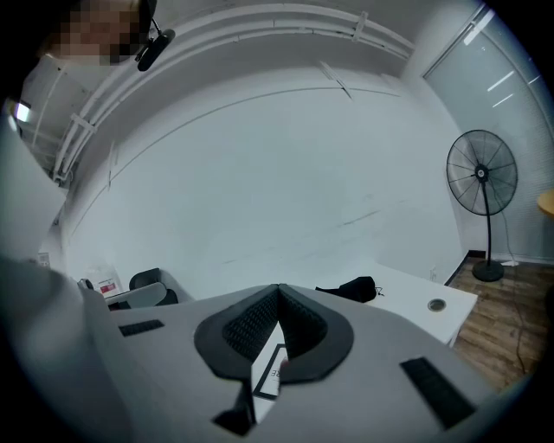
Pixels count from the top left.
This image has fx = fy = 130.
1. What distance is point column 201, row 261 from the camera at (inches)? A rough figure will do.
29in.
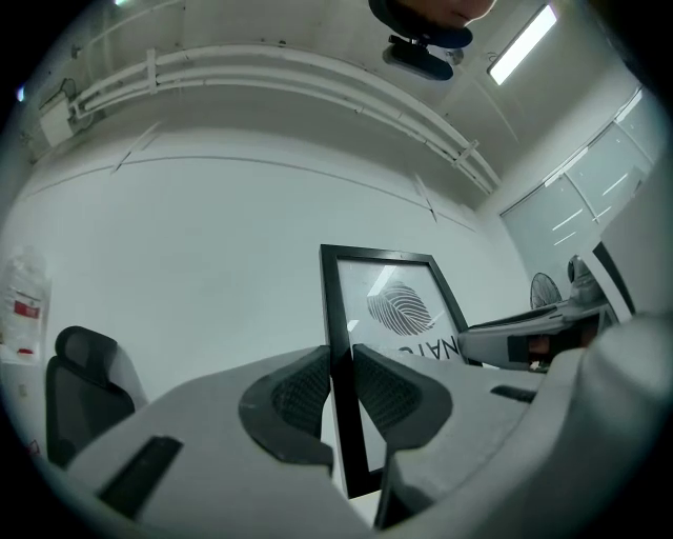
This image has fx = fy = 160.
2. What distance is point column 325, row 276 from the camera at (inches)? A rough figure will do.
5in.
